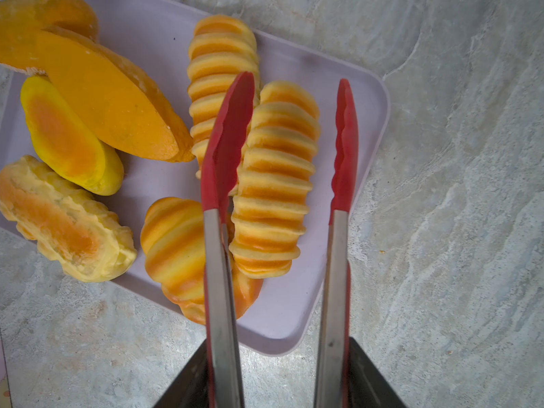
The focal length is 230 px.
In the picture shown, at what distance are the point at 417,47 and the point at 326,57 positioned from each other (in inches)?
3.33

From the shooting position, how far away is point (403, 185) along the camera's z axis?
21.6cm

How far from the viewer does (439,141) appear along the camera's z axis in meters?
0.213

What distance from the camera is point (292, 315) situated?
22.6 cm

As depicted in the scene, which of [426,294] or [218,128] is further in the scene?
[426,294]

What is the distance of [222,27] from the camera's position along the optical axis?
20.2 centimetres

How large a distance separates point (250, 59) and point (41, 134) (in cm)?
20.3

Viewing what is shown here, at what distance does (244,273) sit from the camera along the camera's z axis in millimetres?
187

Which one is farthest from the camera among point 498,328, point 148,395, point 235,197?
point 148,395

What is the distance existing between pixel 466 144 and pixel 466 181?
3.2 cm

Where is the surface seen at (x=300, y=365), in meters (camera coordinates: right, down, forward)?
(0.029, 0.157, 0.227)

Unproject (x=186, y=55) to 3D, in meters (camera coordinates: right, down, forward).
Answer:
(-0.086, -0.139, 0.244)

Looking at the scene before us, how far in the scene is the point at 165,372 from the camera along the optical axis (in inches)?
9.74

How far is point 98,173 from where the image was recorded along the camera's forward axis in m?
0.216

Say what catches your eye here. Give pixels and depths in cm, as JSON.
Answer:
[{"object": "ribbed roll", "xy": [276, 184], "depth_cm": 17.4}, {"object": "tray", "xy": [160, 53], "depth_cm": 24.8}]

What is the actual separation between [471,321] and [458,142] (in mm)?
158

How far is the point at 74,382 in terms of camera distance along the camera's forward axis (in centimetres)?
26.3

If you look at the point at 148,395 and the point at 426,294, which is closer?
the point at 426,294
